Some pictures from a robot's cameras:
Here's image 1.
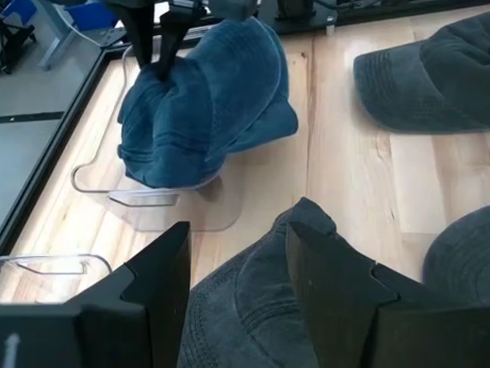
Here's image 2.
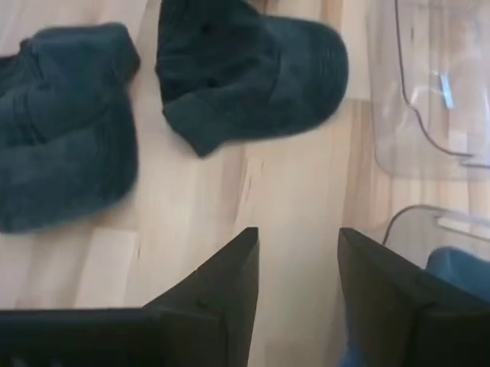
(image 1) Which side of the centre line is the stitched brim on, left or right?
Right.
